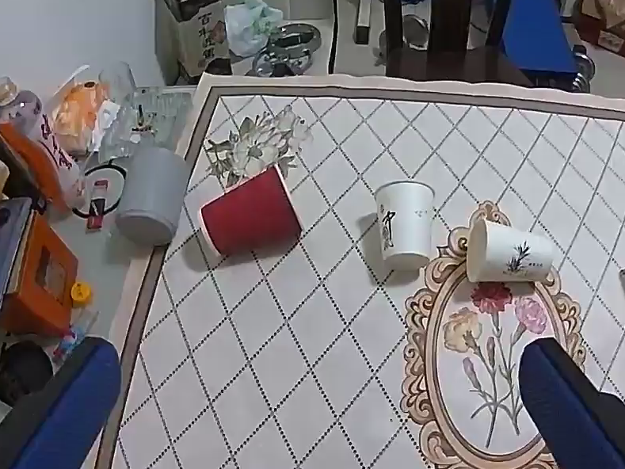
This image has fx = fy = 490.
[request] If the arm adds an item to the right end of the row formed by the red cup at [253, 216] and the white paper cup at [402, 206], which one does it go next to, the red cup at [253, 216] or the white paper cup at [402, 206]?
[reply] the white paper cup
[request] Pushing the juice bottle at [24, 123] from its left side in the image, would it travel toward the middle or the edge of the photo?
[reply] the middle
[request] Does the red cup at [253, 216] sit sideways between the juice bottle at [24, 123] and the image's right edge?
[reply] yes
